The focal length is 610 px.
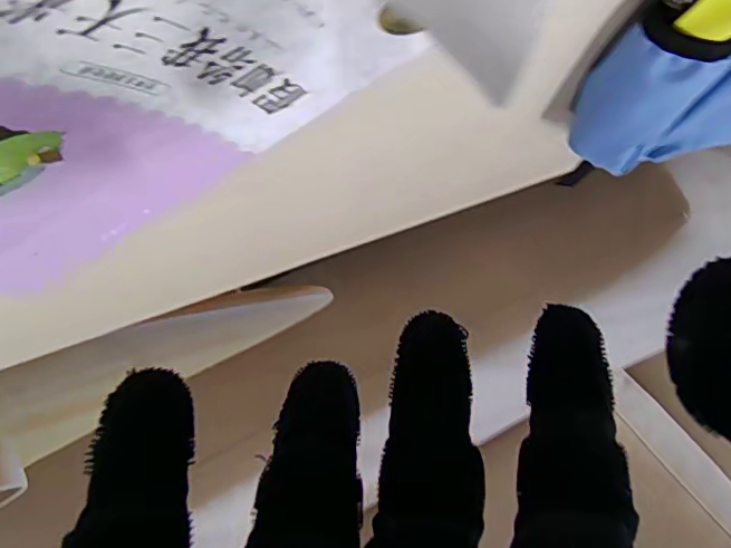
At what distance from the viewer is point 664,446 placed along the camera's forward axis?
0.46 meters

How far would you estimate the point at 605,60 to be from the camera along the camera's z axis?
0.30 meters

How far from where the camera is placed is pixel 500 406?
1.406 ft

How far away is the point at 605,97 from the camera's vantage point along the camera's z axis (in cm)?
31.5

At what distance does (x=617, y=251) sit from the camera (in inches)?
19.21

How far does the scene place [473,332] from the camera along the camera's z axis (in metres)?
0.45

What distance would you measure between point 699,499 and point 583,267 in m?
0.20

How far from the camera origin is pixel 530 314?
457 mm

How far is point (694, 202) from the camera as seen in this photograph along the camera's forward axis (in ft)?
1.75

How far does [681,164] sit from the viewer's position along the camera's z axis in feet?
1.81

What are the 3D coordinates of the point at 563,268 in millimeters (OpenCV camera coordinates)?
(160, -5, 477)

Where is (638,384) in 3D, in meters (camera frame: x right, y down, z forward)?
(0.221, 0.089, 0.473)

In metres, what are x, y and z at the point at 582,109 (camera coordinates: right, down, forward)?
(0.125, -0.095, 0.335)
